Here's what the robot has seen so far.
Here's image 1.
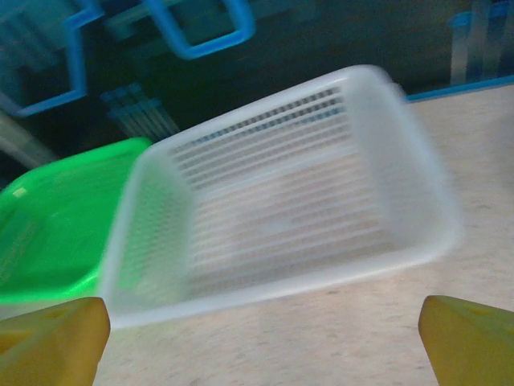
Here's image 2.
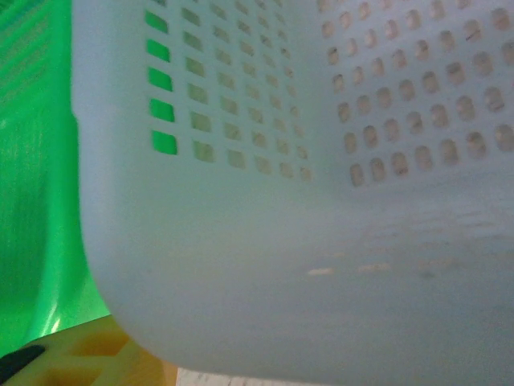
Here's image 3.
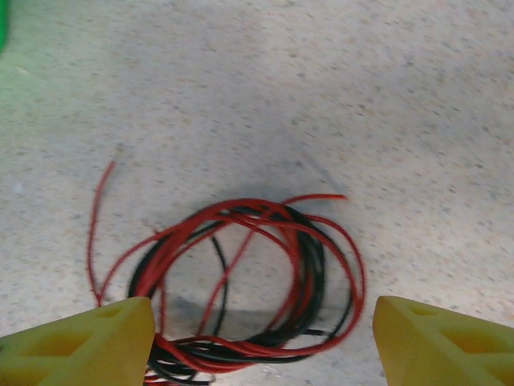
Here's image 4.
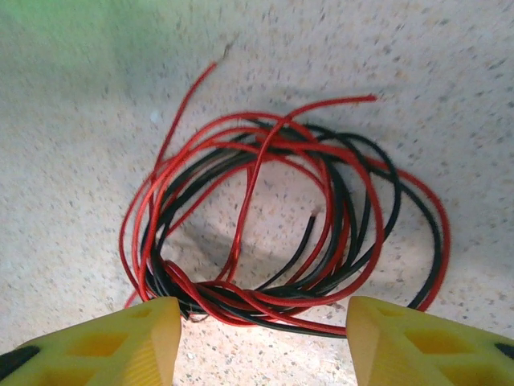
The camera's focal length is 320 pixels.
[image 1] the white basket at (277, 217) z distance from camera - 0.42 meters.
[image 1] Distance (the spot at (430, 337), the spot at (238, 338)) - 0.29 meters.
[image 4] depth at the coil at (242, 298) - 0.17 meters.
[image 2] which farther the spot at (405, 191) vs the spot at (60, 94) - The spot at (405, 191).
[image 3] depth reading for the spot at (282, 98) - 0.23 meters.
